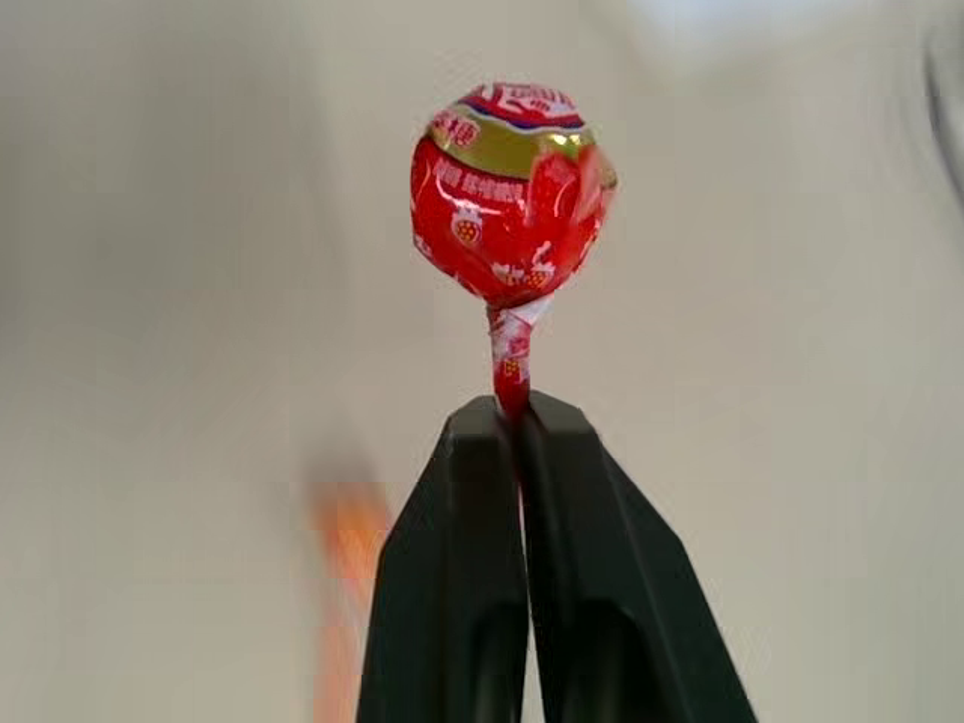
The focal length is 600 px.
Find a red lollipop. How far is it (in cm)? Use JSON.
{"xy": [509, 189], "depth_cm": 7.9}
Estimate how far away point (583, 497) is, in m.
0.068
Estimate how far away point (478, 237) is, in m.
0.081
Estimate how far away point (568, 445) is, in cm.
7.6
